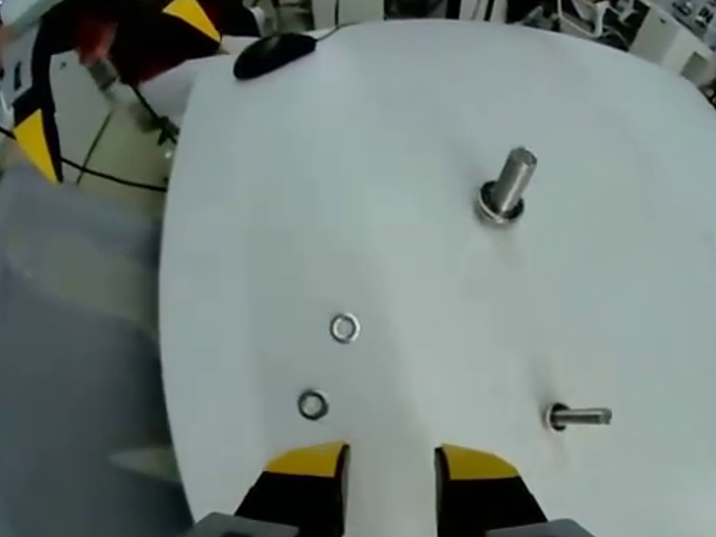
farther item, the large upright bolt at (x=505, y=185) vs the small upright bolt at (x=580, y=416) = The large upright bolt.
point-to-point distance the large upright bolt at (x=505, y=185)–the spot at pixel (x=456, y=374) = 125 mm.
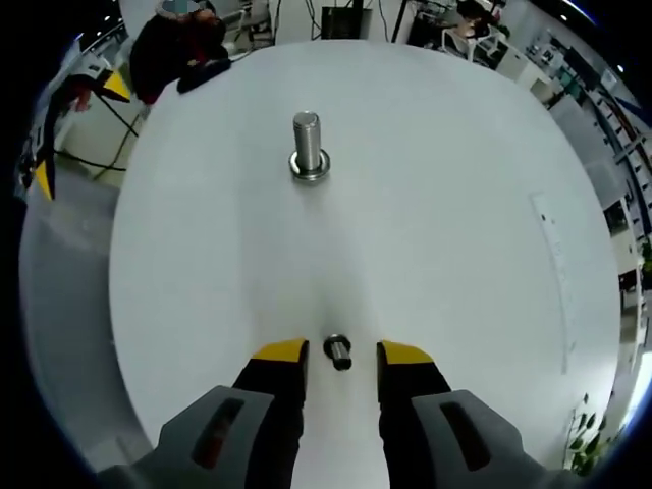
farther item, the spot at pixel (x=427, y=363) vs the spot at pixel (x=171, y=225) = The spot at pixel (x=171, y=225).
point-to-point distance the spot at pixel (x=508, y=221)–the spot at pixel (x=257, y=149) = 296 mm.
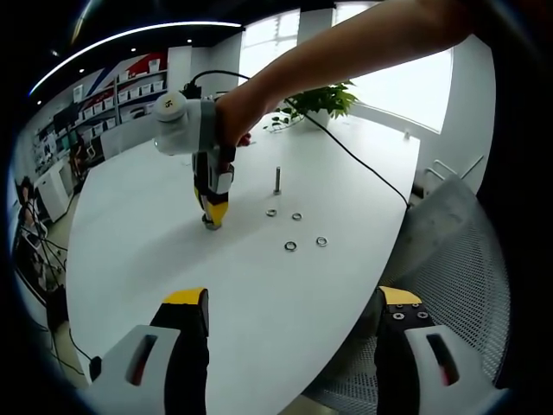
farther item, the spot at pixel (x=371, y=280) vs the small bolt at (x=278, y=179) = The small bolt at (x=278, y=179).
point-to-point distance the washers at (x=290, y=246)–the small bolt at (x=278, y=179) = 153 mm.
